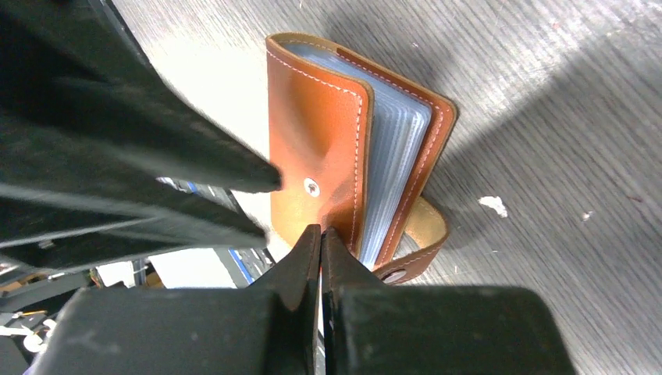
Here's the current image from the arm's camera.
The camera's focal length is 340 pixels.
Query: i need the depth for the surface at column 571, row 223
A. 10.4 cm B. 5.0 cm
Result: A. 10.4 cm
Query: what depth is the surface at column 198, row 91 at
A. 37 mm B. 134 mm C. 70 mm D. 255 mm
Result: D. 255 mm
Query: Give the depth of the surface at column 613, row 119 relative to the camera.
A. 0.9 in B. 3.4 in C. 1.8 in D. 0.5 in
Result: B. 3.4 in
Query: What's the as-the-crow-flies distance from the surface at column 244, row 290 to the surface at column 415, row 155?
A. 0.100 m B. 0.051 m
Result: A. 0.100 m
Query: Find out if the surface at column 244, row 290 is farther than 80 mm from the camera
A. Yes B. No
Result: B. No
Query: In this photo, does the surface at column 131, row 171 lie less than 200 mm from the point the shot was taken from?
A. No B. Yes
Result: B. Yes
